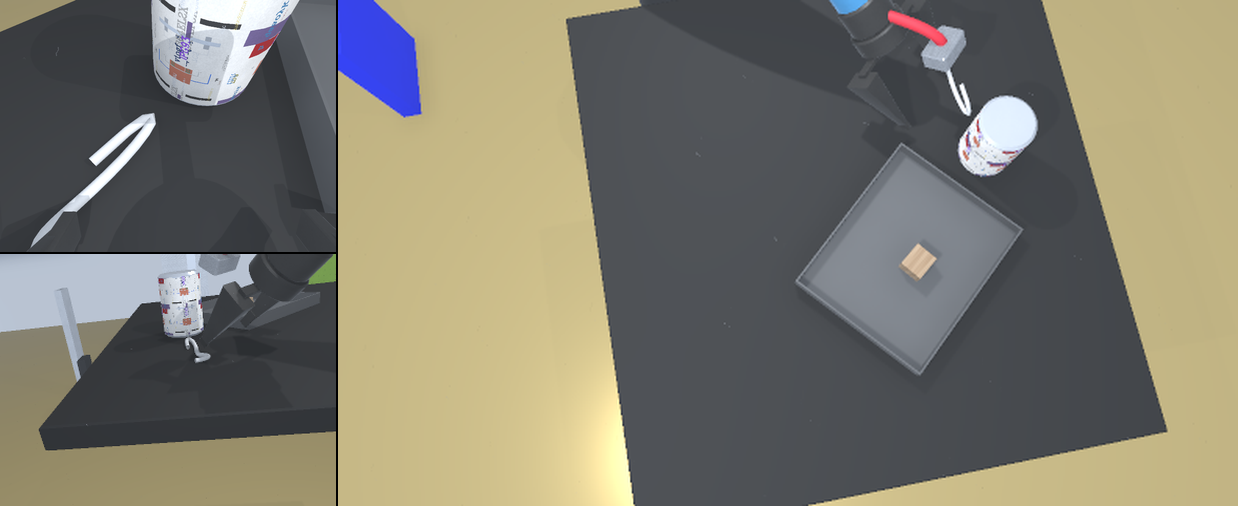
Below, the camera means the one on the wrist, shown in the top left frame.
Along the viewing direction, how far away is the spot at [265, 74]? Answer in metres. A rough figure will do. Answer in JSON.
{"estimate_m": 0.15}

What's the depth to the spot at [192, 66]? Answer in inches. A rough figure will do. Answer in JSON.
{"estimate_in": 4}

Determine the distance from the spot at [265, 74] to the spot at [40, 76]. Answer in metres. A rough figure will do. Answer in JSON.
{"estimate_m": 0.17}

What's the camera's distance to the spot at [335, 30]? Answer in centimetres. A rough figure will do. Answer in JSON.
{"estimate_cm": 18}

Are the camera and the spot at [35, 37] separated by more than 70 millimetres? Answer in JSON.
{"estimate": true}

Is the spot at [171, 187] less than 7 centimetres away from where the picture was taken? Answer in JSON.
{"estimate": false}

